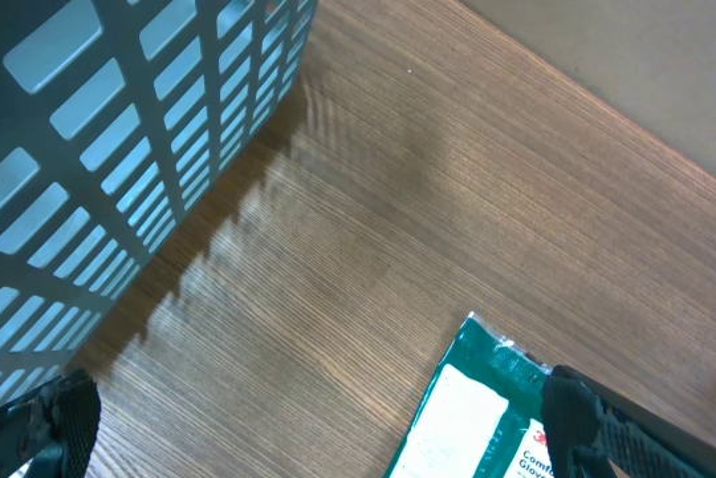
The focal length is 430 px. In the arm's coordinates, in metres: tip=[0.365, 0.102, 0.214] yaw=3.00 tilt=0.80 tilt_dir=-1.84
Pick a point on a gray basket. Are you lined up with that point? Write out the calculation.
Gray basket: pixel (85, 105)
Where the gripper would land if lowered straight down: (281, 389)
Gap right in the image ≈ -0.068 m
Gap up in the image ≈ 0.078 m
Image right, in the arm's axes = (cos(yaw), sin(yaw)) = (cos(3.00), sin(3.00)) = (-0.990, 0.141)
Image up, in the arm's axes = (-sin(yaw), cos(yaw)) = (-0.141, -0.990)
Move = gap right * image right + gap up * image up = -0.068 * (-0.990, 0.141) + 0.078 * (-0.141, -0.990) = (0.056, -0.087) m
New position = tip + move = (0.365, 0.102) + (0.056, -0.087) = (0.421, 0.015) m
Length of the move = sqrt(0.056^2 + (-0.087)^2) = 0.103 m
Lined up (within 0.02 m)? 0.103 >= 0.02, so no
